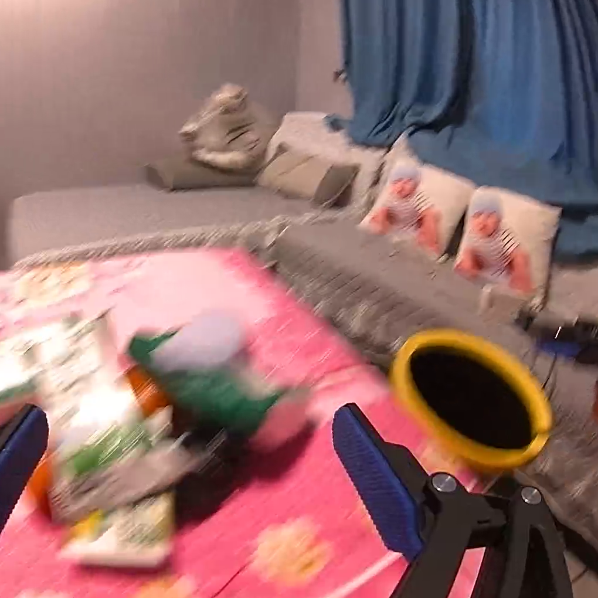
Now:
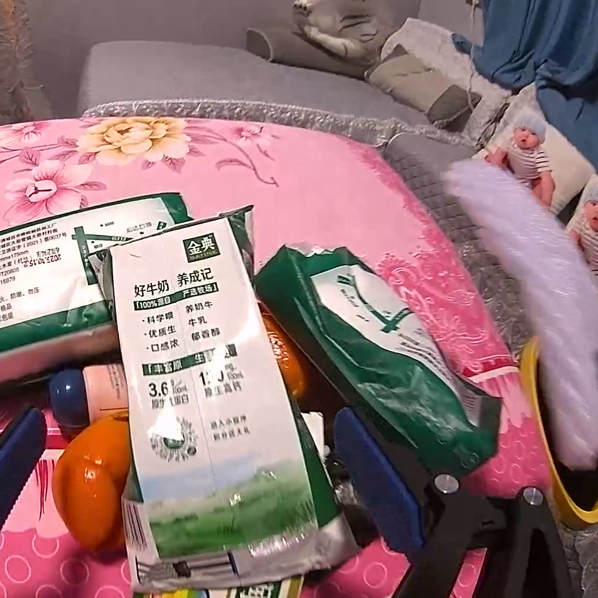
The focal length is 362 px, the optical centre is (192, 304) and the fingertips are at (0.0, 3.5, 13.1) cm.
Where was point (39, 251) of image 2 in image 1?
out of view
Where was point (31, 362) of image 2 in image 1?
[6, 414]
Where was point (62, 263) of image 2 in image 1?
[13, 359]
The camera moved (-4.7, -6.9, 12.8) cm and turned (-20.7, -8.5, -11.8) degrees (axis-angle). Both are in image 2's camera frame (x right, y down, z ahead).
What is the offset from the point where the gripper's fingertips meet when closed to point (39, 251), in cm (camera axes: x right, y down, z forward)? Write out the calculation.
In image 1: out of view, so can't triangulate
Depth by eye ≈ 18.6 cm
Right of the camera ≈ -8.5 cm
Down from the camera ≈ -2.9 cm
From the fingertips = (right, down, depth) - fingertips = (-8.5, -2.9, 18.6) - (0.0, 3.5, 13.1) = (-8.5, -6.4, 5.5) cm
Between the fingers? no
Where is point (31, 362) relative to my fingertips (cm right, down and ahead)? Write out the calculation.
In image 1: (6, 414)
Lens distortion: too large to triangulate
Depth by eye ≈ 17.0 cm
Right of the camera ≈ -8.2 cm
Down from the camera ≈ 2.9 cm
From the fingertips = (right, down, depth) - fingertips = (-8.2, 2.9, 17.0) - (0.0, 3.5, 13.1) = (-8.2, -0.6, 3.9) cm
Between the fingers? no
